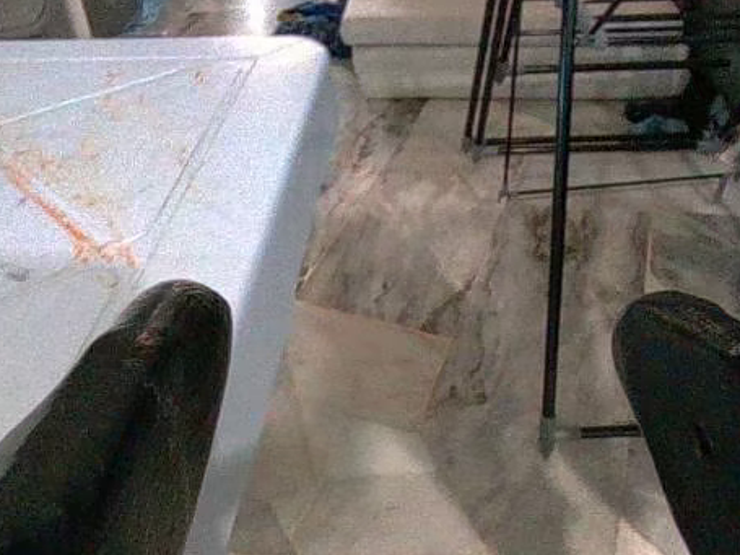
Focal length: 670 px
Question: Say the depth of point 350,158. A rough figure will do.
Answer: 143 cm

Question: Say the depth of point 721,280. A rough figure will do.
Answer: 111 cm

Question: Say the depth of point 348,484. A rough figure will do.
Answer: 86 cm

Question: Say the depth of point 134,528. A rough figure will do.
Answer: 6 cm

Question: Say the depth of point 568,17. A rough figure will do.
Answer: 68 cm

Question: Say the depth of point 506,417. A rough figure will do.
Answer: 92 cm

